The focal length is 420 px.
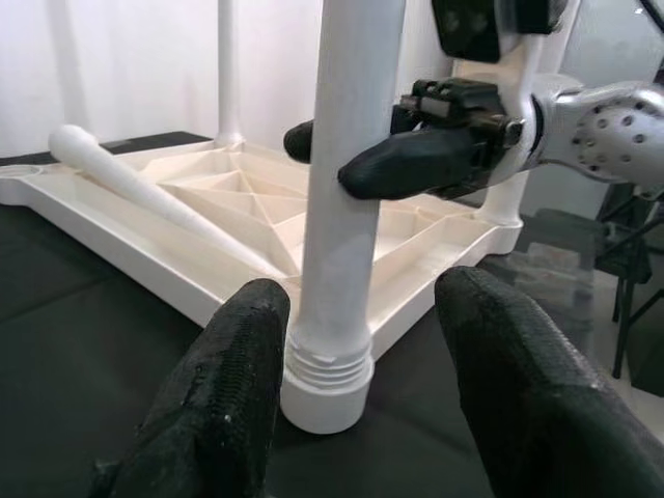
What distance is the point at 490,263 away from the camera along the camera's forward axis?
1.653ft

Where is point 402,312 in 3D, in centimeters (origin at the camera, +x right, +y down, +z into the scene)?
(5.2, 5.1, 32.7)

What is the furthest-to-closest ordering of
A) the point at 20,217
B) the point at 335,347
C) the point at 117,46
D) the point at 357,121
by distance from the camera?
the point at 117,46 > the point at 20,217 > the point at 335,347 > the point at 357,121

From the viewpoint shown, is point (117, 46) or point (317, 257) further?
point (117, 46)

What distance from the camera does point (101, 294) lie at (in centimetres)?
37.7

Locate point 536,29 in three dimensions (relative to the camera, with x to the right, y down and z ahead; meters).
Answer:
(0.098, -0.105, 0.205)

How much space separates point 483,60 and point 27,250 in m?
0.454

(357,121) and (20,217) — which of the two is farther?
(20,217)

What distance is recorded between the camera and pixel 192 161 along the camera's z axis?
64.8cm

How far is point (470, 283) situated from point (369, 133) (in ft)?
0.383

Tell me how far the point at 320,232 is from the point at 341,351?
7.2cm

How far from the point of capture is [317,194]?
20.2 cm

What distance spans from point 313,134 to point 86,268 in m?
0.326

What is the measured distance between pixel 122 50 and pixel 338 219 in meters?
0.772

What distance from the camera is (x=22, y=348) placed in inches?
12.30

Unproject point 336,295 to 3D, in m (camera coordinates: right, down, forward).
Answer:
(0.001, 0.026, 0.222)

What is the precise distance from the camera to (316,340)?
23.7cm

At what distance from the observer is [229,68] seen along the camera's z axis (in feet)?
2.268

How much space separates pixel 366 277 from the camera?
8.90 inches

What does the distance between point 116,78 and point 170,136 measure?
5.74 inches

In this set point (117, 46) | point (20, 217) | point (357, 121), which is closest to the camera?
point (357, 121)

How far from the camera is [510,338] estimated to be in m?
0.067

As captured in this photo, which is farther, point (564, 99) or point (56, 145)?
point (56, 145)
